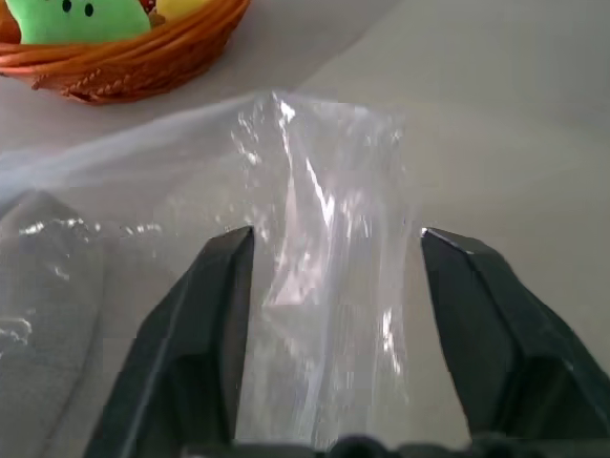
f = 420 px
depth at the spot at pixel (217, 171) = 25.3 centimeters
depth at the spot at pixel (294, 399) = 16.3 centimeters
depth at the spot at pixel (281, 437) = 15.4 centimeters
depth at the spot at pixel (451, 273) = 8.3 centimeters
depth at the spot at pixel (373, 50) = 32.4 centimeters
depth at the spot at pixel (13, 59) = 27.3 centimeters
